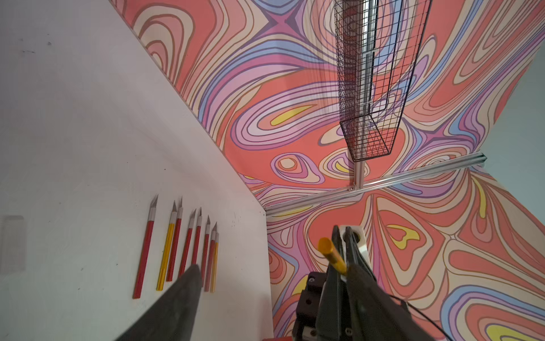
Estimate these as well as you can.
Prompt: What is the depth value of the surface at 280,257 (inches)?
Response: 32.2 inches, roughly.

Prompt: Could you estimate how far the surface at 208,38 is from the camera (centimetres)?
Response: Looks like 41.8 centimetres.

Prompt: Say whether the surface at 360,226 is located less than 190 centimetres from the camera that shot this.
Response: Yes.

